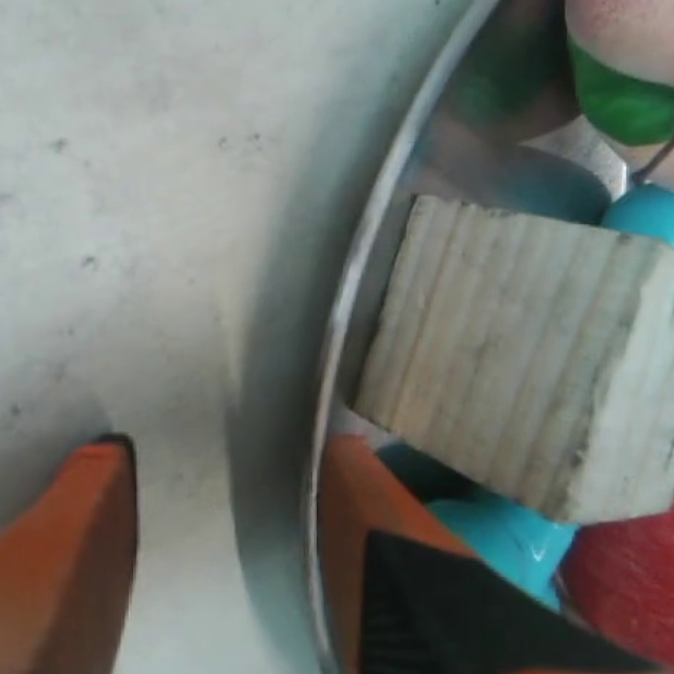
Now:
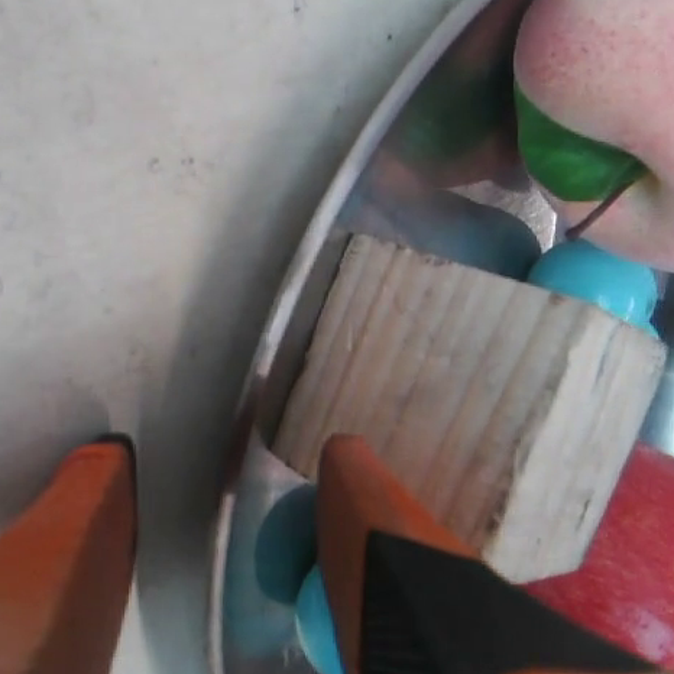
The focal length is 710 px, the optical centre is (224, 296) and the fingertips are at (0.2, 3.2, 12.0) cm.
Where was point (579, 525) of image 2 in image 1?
[667, 464]
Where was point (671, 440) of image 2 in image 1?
out of view
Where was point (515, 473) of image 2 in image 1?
[596, 412]
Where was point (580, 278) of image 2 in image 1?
[654, 224]
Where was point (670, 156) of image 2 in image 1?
out of view
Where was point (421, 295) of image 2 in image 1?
[489, 248]
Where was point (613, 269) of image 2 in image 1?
out of view
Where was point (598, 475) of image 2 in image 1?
out of view
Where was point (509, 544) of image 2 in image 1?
[596, 480]
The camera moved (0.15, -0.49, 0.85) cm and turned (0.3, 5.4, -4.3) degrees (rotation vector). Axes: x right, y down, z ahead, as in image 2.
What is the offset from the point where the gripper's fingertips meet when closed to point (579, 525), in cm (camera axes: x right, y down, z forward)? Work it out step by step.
In image 1: (667, 464)
Lens distortion: small
Without the rotation = (667, 464) rotated by (-0.3, -5.4, 4.3) degrees = (567, 488)
Disparity in y = 488 - 525 = -37 px
Pixels from centre = 488 - 296 = 192 px
Depth = (focal length * move down - pixels from centre * move ahead) / disparity = (710 * (-0.49) - 192 * 0.85) / (-37) = (-347.9 - 163.2) / (-37) = -511.1 / (-37) = 13.8 cm
Right of the camera = (x - centre x) * depth / focal length = (579 - 224) * 13.8 / 710 = 6.9 cm
Down from the camera = (y - centre y) * depth / focal length = (525 - 296) * 13.8 / 710 = 4.5 cm
Offset = (right, down, depth) - fingertips = (6.9, 4.5, 13.8) - (0.2, 3.2, 12.0) = (6.7, 1.3, 1.8) cm
Between the fingers? no
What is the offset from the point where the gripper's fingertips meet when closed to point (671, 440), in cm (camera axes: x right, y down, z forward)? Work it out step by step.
In image 1: out of view, so can't triangulate
Depth: about 28.8 cm
Right of the camera: about 17.9 cm
Down from the camera: about 5.8 cm
Offset = (right, down, depth) - fingertips = (17.9, 5.8, 28.8) - (0.2, 3.2, 12.0) = (17.7, 2.6, 16.8) cm
Between the fingers? no
